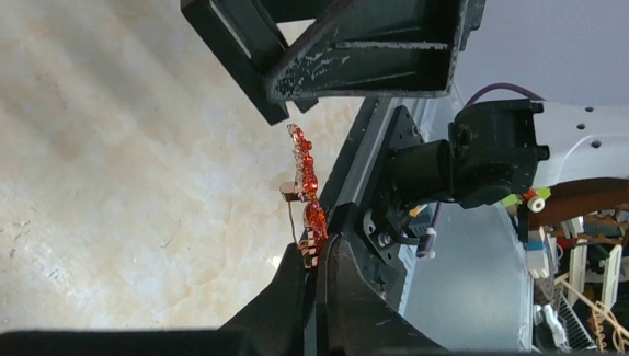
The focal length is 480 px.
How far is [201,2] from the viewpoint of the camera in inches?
7.10

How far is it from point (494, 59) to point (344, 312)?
71.0 centimetres

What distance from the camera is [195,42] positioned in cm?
32.0

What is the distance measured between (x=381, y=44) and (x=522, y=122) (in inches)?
10.57

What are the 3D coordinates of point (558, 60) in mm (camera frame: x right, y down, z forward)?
(355, -170, 685)

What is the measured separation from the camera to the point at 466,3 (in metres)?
0.18

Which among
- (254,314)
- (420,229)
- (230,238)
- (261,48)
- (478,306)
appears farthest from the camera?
(478,306)

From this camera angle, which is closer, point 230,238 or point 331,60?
point 331,60

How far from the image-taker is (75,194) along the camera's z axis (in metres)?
0.23

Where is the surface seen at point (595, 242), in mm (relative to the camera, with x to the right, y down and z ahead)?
(2004, 461, 3316)

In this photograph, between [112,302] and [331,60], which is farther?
[112,302]

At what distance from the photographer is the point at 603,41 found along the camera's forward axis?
646 mm

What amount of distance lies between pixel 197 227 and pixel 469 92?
596mm

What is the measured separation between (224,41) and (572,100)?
67.9 centimetres

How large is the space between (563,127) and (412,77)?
10.09 inches

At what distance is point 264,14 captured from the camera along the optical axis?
19.7 centimetres

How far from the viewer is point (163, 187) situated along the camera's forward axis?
27.8cm

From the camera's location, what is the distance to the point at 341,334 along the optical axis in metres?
0.08

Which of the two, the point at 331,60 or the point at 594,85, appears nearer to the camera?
the point at 331,60

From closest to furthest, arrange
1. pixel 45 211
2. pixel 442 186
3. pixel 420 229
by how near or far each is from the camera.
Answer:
1. pixel 45 211
2. pixel 442 186
3. pixel 420 229

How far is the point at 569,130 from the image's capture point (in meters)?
0.40

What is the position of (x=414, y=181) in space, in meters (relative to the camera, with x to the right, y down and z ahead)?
(0.100, 0.003, 0.472)

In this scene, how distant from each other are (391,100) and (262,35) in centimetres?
36.7
